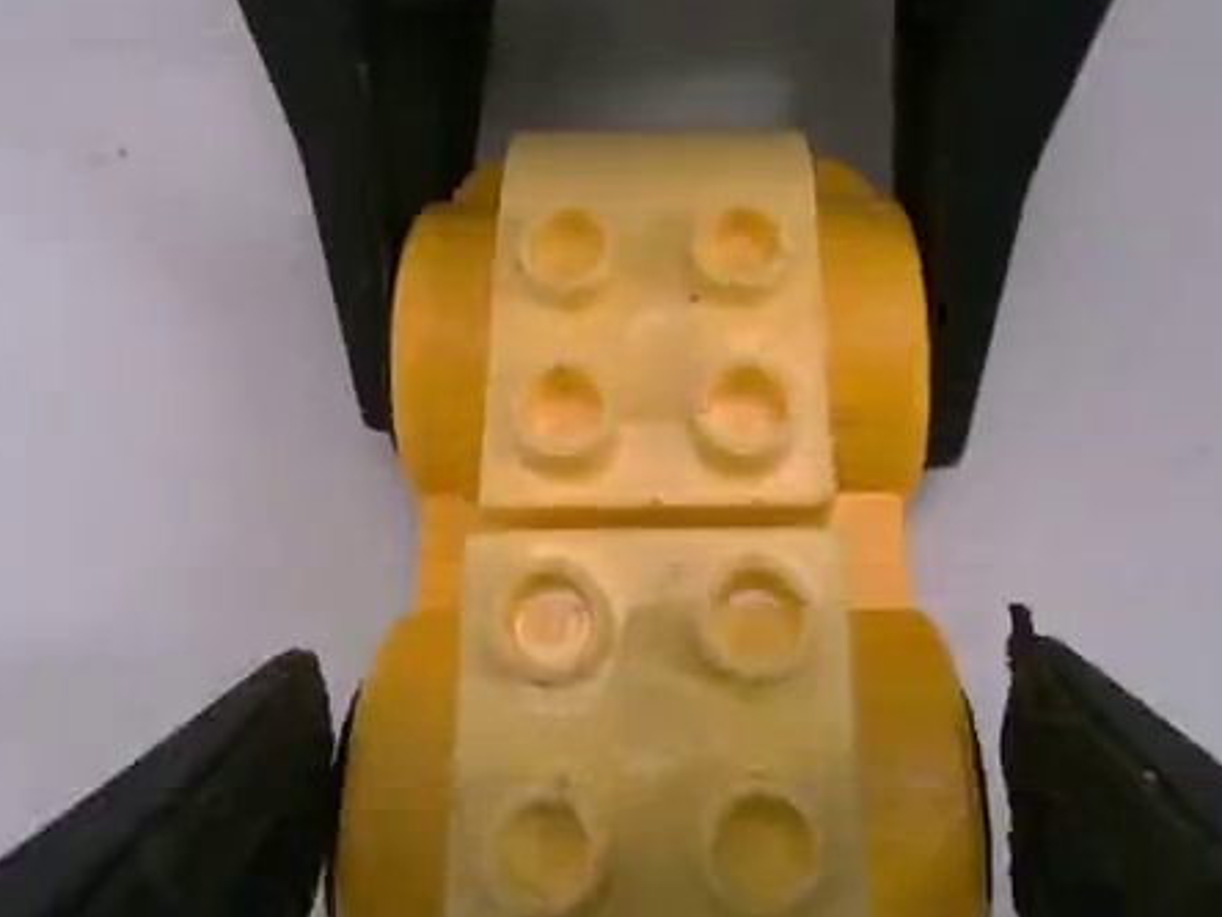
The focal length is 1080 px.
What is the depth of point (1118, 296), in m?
0.146
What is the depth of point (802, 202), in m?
0.109
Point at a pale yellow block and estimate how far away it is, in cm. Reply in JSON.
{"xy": [656, 786], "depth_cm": 8.4}
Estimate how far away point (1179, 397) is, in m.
0.140
